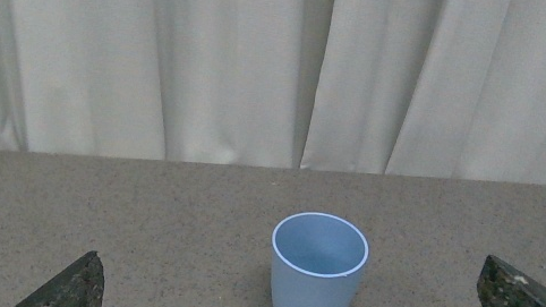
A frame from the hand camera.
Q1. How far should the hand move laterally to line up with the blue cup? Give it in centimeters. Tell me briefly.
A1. That's 4.6 centimetres to the right.

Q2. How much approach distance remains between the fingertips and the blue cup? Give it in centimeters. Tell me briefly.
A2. The blue cup: 18.5 centimetres.

